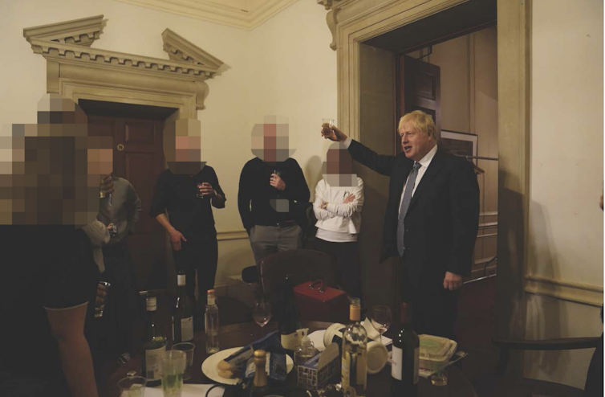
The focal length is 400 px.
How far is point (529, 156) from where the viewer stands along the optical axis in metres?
2.24

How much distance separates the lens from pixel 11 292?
1024 millimetres

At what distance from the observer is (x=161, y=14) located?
4.25 m

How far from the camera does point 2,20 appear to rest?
349 cm

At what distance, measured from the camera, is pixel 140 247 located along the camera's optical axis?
14.8 ft

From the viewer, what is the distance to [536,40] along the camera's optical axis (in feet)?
7.27

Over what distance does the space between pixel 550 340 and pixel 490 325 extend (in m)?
2.17

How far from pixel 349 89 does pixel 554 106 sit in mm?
1620

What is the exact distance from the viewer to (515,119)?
2252 millimetres

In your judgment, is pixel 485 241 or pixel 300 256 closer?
pixel 300 256

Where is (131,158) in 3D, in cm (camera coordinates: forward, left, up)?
(445, 189, 44)

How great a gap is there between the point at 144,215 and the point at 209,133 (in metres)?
1.19

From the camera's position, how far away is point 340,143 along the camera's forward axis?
3006mm

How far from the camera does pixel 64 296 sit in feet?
3.38

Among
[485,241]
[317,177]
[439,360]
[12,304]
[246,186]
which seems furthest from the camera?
[485,241]

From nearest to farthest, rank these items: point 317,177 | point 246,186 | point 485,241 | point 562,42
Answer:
point 562,42
point 246,186
point 317,177
point 485,241

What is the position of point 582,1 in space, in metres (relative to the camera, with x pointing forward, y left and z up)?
(2.04, -1.42, 1.00)

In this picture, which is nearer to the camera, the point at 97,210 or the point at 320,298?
the point at 97,210

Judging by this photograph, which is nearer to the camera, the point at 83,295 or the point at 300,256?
the point at 83,295

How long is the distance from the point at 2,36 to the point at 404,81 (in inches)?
138

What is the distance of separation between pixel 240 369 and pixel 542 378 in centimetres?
185

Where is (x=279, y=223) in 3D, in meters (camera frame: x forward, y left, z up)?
(3.20, 0.18, -0.19)

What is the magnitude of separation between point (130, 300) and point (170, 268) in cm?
203
